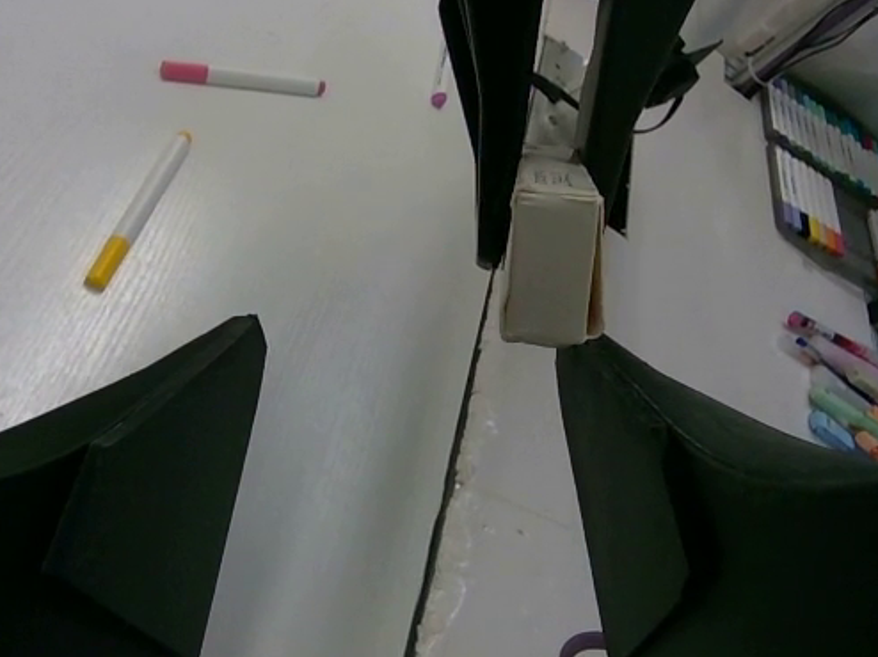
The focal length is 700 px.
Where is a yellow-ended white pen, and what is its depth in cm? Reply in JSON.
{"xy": [157, 182], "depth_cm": 44.1}
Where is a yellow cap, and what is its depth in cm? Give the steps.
Position in the image: (114, 253)
Endpoints: (91, 289), (122, 237)
Apparent size = √((122 − 91)² + (289 − 237)²) = 61 px
True size ≈ 3.5 cm
Distance from the camera = focal length × true size ÷ apparent size = 700 × 3.5 ÷ 61 = 40.2 cm
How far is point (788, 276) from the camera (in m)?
0.776
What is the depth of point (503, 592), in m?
0.437
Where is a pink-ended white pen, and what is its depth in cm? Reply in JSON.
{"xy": [176, 71], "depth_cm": 48.2}
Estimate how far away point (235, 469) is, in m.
0.135
